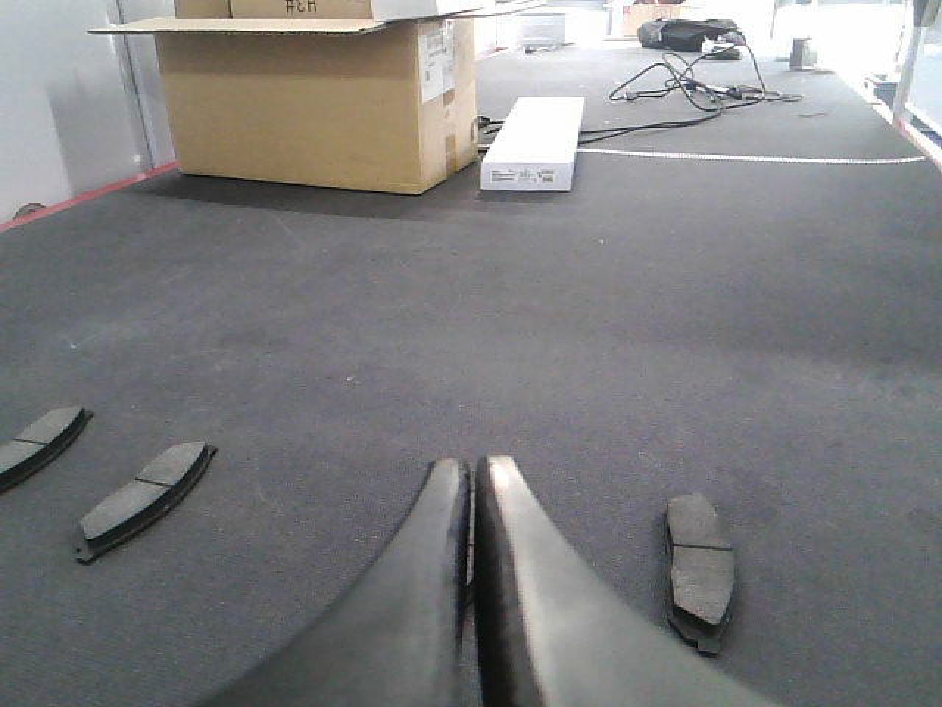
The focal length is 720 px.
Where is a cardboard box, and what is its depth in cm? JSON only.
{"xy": [351, 103], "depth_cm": 107.7}
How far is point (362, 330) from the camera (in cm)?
69.8
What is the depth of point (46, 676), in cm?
36.4
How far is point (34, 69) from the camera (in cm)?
110.3
